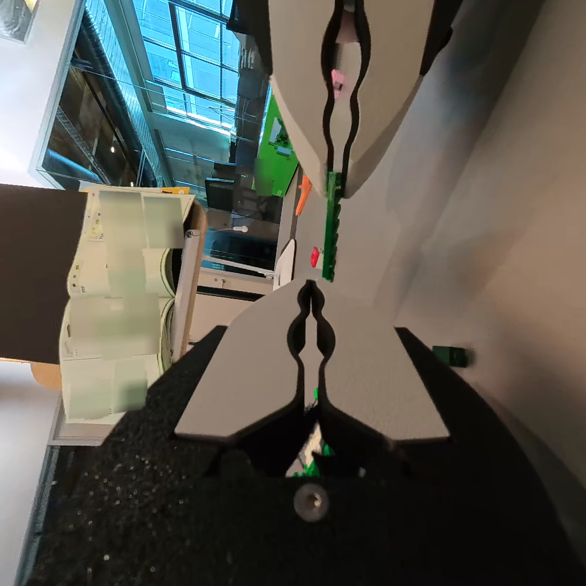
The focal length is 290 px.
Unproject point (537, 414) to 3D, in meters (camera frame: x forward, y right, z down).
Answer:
(0.084, 0.076, 0.038)

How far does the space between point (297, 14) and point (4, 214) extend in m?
0.63

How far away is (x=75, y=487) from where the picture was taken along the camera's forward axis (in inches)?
135.17

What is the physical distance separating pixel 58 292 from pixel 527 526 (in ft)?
1.99

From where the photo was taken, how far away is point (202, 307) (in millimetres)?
3907

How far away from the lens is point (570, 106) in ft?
0.29

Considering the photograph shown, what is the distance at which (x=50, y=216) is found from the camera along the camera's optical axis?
20.22 inches

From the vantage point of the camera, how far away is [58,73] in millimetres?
2583

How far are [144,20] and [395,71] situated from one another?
19.899 feet

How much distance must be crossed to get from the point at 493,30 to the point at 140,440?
0.20 m

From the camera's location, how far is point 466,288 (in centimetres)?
11.9

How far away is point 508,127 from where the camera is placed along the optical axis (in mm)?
112

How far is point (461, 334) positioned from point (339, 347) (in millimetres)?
65

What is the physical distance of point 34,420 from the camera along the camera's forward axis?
3.21 metres

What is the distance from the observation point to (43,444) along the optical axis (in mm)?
3192

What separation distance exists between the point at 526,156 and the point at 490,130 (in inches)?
1.07

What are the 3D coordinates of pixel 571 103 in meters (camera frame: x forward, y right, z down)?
(0.090, 0.090, -0.061)

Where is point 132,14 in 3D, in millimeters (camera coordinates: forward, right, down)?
(4293, -2203, -3853)
